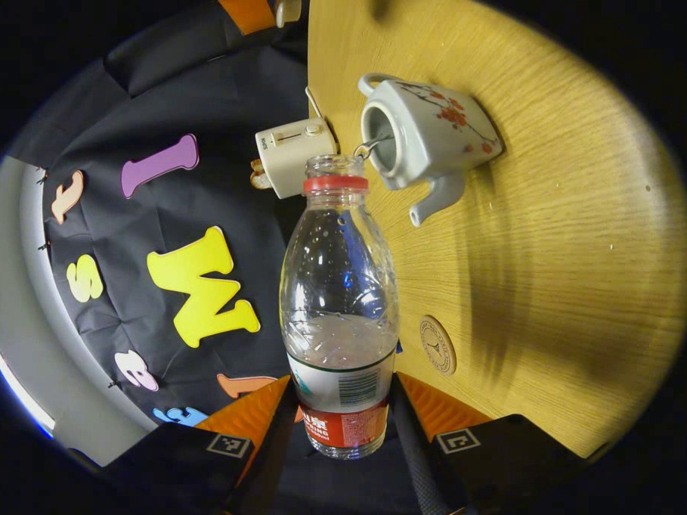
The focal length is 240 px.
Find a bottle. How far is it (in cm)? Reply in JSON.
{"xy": [338, 282], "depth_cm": 9.4}
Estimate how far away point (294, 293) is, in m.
0.099
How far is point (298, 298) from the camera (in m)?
0.098
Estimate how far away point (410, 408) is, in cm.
9.6
